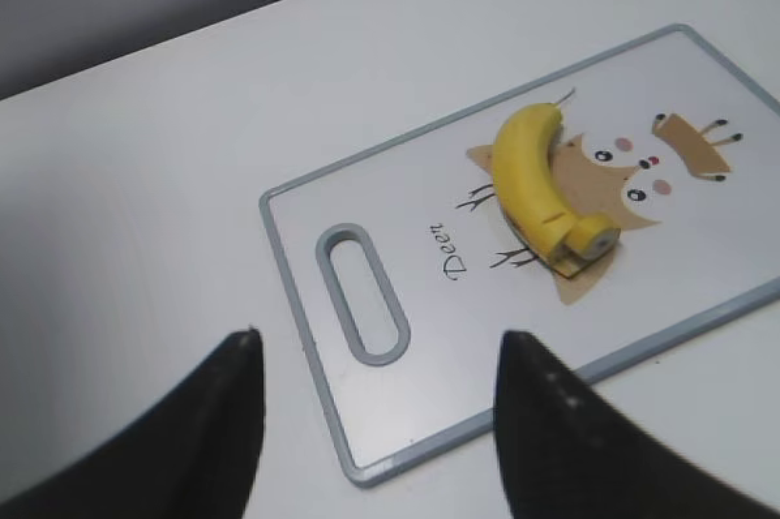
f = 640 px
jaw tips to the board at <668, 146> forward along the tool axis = 323 mm
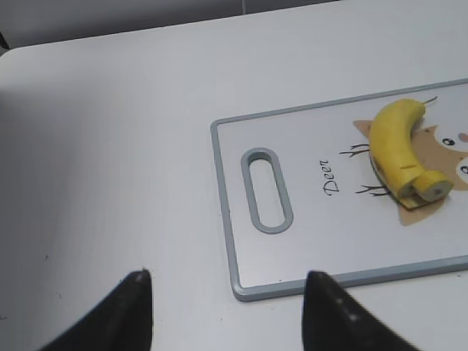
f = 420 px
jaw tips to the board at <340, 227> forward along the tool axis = 245 mm
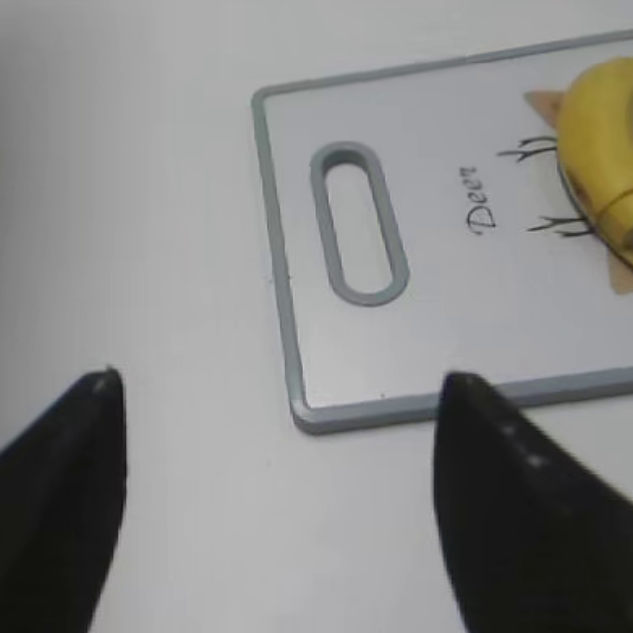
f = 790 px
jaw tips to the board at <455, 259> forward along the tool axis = 265 mm
